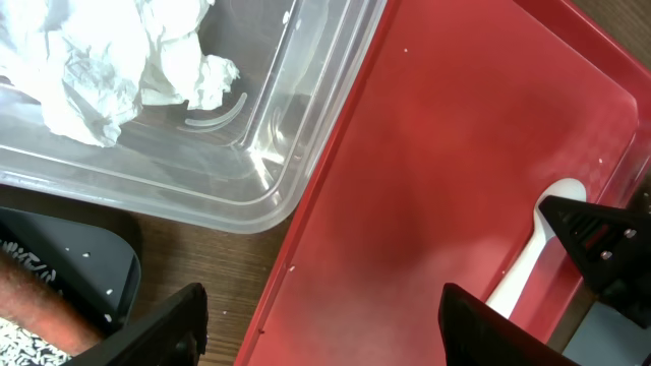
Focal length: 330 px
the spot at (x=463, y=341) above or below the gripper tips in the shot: Below
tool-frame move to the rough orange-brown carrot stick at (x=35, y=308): 15.9 cm to the left, then 6.8 cm down, then 6.0 cm forward
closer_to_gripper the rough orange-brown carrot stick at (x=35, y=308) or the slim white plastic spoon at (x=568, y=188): The rough orange-brown carrot stick
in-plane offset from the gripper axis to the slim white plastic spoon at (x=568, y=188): 22.2 cm to the right, then 6.3 cm down
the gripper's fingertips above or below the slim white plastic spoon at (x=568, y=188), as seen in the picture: Below
